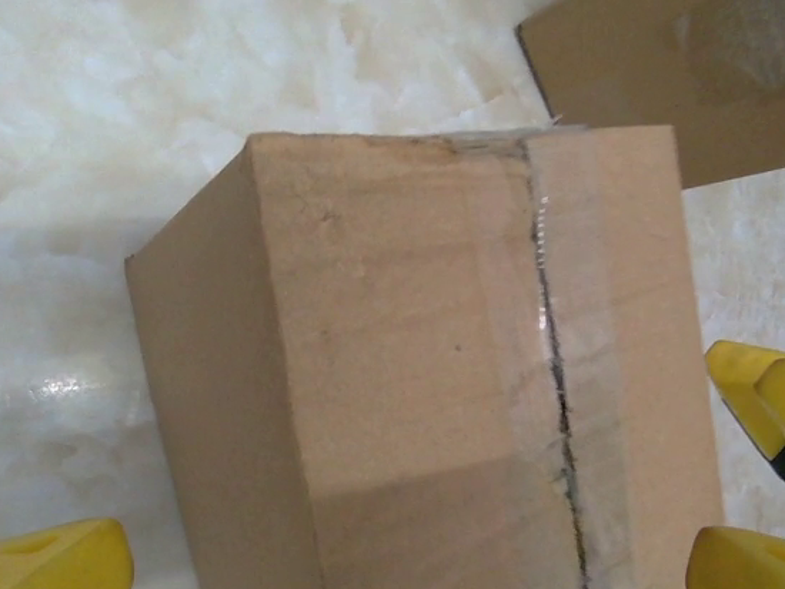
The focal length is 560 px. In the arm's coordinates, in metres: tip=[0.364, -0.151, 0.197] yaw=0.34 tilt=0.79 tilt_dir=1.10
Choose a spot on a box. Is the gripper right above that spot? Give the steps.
Box: pixel (428, 428)
Spot straight below the gripper: (349, 526)
Offset right in the picture ≈ 0.017 m
Offset up in the picture ≈ 0.018 m
Picture right, in the arm's axes = (cos(yaw), sin(yaw)) = (cos(0.34), sin(0.34)) = (0.943, 0.333)
Picture up, in the arm's axes = (-sin(yaw), cos(yaw)) = (-0.333, 0.943)
Move = offset right × picture right + offset up × picture up = 0.017 × (0.943, 0.333) + 0.018 × (-0.333, 0.943) = (0.010, 0.023) m
Target = tip + move = (0.364, -0.151) + (0.010, 0.023) = (0.374, -0.128) m
Length of the move = √(0.010² + 0.023²) = 0.025 m
Lined up (within 0.02 m)? 0.025 ≥ 0.02, so no
